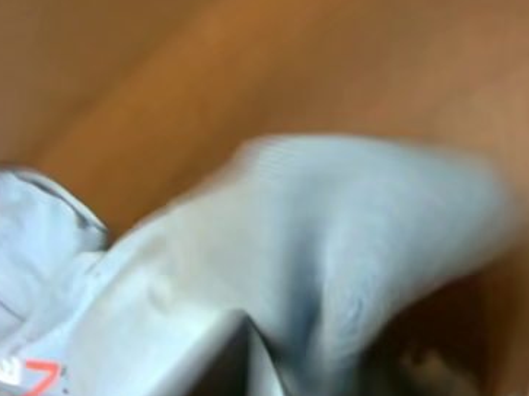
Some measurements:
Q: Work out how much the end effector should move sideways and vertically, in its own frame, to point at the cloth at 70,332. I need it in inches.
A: 7.8 inches left; 8.9 inches down
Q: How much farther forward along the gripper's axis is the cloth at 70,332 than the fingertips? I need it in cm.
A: 23.1 centimeters
